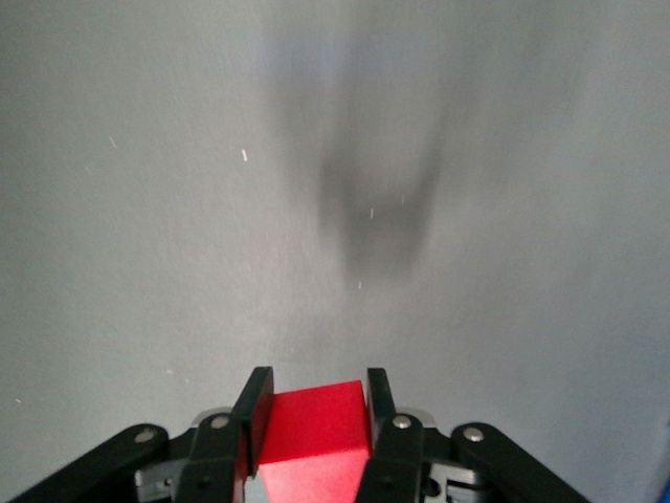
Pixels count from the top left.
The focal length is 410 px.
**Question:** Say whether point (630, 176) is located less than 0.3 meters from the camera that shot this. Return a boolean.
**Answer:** True

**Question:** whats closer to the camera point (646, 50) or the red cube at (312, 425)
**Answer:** The red cube at (312, 425)

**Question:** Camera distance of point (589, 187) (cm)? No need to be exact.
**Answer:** 20 centimeters

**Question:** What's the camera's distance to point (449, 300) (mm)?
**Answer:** 232 millimeters

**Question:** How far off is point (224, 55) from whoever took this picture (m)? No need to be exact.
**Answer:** 0.18 meters

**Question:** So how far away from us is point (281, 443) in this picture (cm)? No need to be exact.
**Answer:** 13 centimeters

